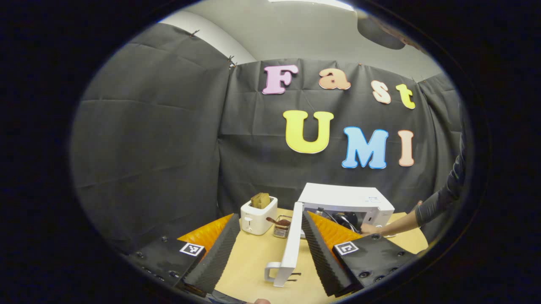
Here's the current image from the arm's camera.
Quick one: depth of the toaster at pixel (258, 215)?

~544 mm.

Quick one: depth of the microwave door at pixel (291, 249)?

~243 mm.

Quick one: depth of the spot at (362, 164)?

~793 mm.

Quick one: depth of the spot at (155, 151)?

~544 mm.

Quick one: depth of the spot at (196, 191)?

~798 mm.

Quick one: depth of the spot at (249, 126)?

~992 mm.

